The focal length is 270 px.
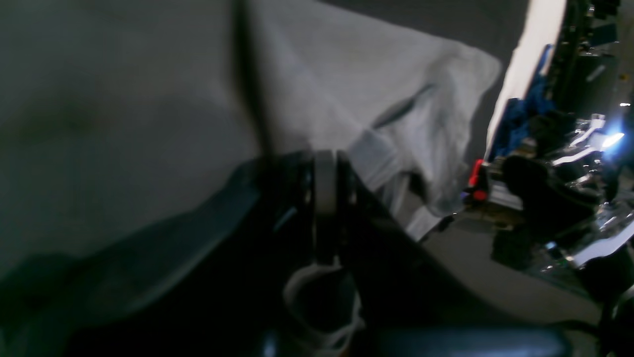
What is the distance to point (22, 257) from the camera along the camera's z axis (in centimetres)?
6.7

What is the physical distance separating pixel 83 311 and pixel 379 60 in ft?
0.553

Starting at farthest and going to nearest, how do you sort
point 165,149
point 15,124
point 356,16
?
1. point 356,16
2. point 165,149
3. point 15,124

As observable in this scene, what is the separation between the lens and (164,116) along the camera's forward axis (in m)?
0.082

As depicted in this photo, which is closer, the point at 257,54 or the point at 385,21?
the point at 257,54

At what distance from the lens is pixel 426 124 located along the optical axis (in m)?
0.218

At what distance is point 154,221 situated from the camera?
88 millimetres

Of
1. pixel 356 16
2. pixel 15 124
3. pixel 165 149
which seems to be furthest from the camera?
pixel 356 16

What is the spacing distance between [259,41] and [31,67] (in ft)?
0.204

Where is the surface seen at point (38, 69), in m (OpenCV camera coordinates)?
(-0.065, -0.026, 0.060)

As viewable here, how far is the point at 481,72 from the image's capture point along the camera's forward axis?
30.3cm

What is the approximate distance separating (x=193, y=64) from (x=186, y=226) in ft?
0.179

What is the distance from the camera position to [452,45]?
23.1 cm

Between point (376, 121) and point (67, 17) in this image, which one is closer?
point (67, 17)

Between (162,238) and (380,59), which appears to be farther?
(380,59)

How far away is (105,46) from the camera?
2.67 inches

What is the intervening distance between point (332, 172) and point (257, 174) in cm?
3.4

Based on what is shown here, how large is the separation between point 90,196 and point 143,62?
0.040 m

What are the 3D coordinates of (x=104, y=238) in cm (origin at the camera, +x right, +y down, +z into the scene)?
(-6.5, 1.7, 8.0)

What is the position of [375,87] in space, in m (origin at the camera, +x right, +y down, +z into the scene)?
(0.032, -0.056, 0.161)

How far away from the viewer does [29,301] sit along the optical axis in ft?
0.232

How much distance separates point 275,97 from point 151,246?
0.229 ft

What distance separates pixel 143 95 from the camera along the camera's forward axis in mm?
77
